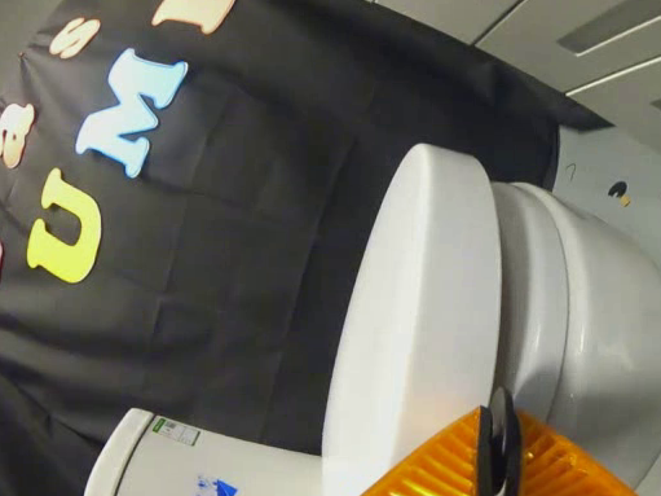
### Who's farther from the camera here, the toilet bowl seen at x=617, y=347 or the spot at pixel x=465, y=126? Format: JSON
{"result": "spot at pixel x=465, y=126"}

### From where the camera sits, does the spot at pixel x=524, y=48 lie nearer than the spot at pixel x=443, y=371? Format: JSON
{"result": false}

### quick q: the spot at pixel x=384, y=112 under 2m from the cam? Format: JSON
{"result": true}

